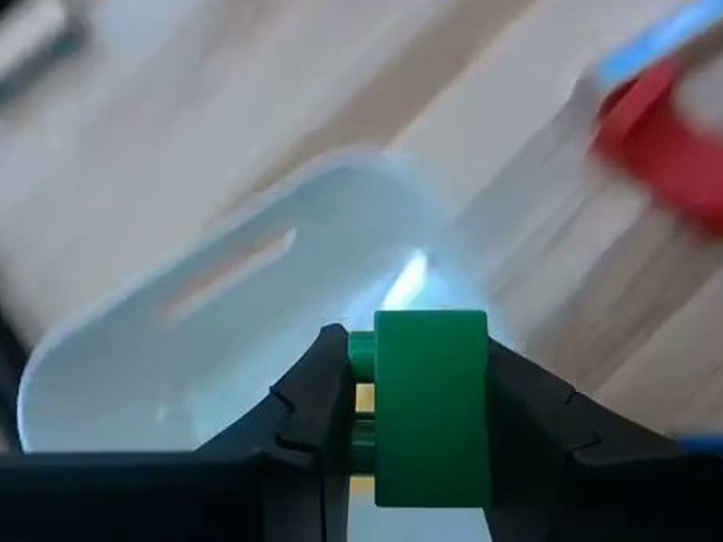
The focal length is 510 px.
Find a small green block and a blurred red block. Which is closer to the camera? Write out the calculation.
Small green block: at (430, 405), depth ≈ 8.5 cm
Blurred red block: at (695, 142), depth ≈ 18.8 cm
Comparison: 8.5 < 18.8
Closer: small green block
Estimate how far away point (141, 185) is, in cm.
24.7
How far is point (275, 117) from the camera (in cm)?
23.9
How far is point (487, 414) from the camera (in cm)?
8.2
